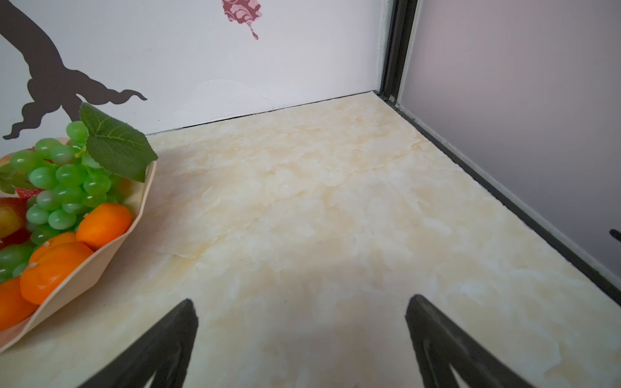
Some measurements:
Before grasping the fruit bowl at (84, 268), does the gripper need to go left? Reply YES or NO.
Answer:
YES
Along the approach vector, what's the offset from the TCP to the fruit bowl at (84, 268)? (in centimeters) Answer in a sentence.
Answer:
Looking down the gripper's axis, the fingertips are behind the fruit bowl at (84, 268) by 5cm.
